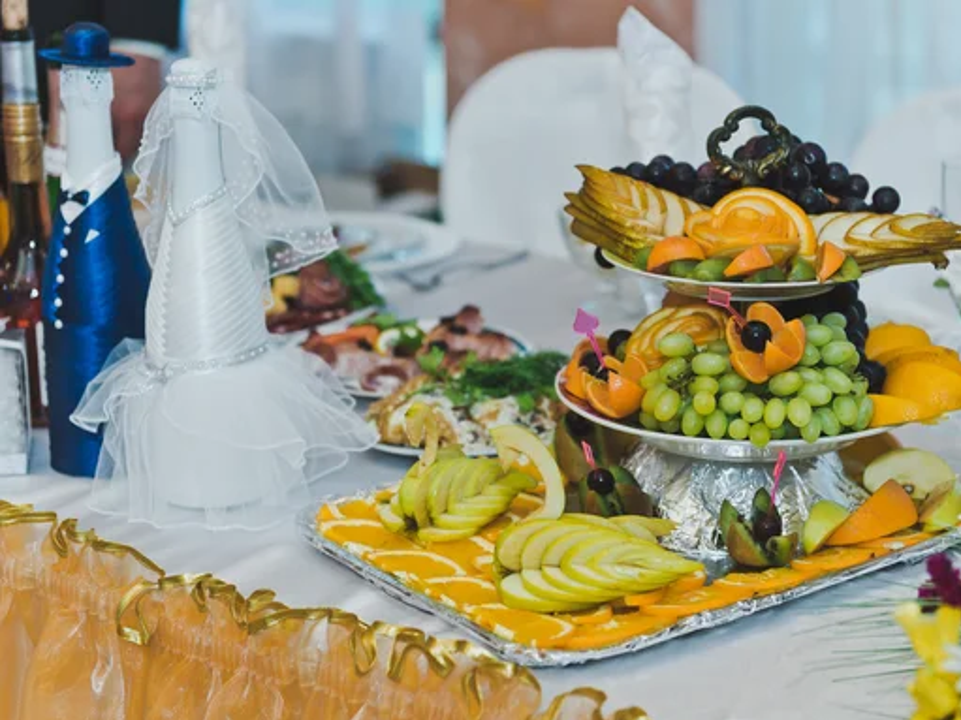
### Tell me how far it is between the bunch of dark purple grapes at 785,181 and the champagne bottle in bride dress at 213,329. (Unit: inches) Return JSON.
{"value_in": 16.5}

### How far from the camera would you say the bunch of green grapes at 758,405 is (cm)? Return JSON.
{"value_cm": 158.4}

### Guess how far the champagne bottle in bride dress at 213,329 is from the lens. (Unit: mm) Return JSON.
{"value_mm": 1740}

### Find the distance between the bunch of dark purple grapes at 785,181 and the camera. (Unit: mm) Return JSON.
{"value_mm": 1696}

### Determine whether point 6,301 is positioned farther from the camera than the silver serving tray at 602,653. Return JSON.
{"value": true}

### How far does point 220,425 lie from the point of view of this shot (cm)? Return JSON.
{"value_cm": 172.2}

